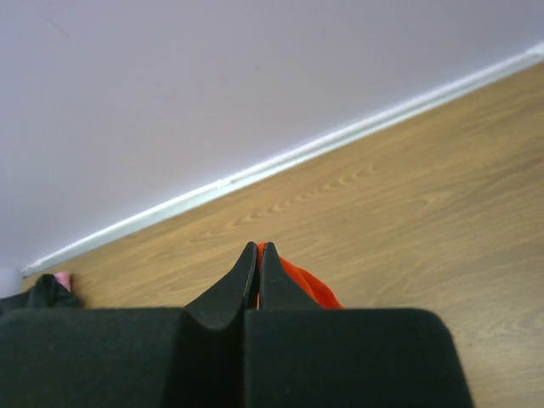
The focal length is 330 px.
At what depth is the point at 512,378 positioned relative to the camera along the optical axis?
0.319m

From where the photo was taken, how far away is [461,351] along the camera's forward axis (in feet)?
1.136

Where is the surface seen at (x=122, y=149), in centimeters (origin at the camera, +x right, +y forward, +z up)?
(-23.5, 51.4, 8.8)

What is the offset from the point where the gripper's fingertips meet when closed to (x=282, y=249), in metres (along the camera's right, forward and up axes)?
(0.018, 0.345, -0.045)

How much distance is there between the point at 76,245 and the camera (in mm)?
745

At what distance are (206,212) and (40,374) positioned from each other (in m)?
0.572

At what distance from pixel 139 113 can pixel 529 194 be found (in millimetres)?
496

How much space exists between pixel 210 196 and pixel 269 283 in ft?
1.723

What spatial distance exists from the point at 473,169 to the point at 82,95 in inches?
19.79

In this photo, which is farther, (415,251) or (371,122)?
(371,122)

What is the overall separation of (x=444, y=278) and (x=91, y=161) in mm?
532

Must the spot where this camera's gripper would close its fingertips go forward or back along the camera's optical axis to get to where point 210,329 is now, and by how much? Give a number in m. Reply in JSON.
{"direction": "back", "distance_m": 0.107}

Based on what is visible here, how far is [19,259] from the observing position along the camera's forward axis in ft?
2.610

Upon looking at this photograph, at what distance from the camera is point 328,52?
0.413 m

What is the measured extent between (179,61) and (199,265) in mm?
315

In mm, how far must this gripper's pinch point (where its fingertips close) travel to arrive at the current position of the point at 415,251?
316

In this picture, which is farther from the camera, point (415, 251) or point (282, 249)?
point (282, 249)

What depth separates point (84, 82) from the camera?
0.404 metres

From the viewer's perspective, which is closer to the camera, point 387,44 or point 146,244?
point 387,44

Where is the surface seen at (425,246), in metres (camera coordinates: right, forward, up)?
(0.184, 0.404, -0.049)

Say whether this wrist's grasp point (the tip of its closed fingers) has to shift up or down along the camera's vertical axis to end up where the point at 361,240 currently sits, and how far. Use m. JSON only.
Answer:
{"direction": "down", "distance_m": 0.027}

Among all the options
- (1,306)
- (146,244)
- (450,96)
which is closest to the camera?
(450,96)

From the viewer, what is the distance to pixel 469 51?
1.431ft

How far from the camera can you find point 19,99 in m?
0.414

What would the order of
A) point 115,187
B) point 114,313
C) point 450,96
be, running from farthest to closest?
1. point 115,187
2. point 450,96
3. point 114,313

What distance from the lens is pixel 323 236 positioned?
0.471m

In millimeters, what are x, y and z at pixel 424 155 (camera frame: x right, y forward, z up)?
(203, 449, 67)
